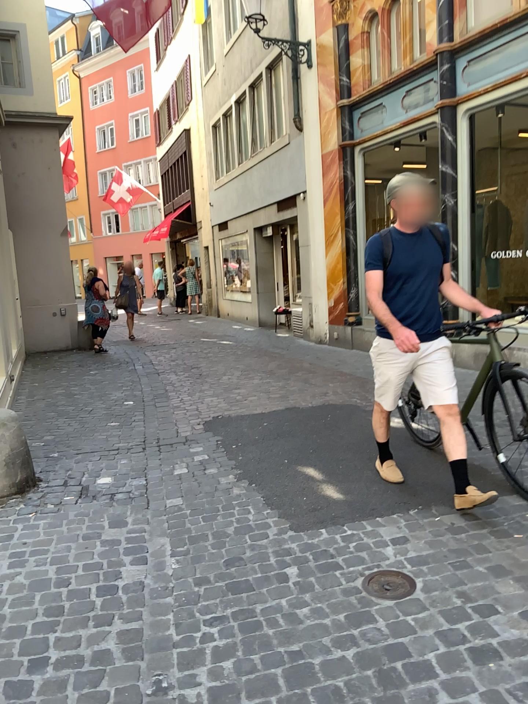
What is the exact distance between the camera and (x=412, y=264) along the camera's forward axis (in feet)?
9.97

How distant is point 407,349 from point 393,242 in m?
0.61

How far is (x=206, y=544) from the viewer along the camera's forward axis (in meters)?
2.75

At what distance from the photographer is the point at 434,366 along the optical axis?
10.0 ft

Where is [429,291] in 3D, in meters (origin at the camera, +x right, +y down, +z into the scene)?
(0.87, -0.31, 3.11)

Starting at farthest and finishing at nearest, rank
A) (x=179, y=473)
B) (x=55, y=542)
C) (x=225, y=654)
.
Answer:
(x=179, y=473) > (x=55, y=542) > (x=225, y=654)

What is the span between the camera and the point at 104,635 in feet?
7.01

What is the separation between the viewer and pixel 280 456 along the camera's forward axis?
12.9ft

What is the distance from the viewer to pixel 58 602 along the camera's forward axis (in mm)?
2342

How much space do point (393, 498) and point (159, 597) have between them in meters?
1.36

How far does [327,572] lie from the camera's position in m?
2.44

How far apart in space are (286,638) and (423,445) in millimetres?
2134

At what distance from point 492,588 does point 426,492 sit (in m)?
0.93

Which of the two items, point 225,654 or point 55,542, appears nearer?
point 225,654

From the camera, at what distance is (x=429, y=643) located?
1.95 metres

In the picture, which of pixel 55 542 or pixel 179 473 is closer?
pixel 55 542

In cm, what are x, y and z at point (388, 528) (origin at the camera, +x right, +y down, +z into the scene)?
(58, 84, 278)

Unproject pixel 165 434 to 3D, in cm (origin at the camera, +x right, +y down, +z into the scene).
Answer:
(-80, 68, 470)

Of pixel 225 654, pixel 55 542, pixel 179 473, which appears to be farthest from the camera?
pixel 179 473

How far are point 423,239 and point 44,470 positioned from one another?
9.15 ft

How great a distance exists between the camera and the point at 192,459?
403cm

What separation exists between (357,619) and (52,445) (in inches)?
120
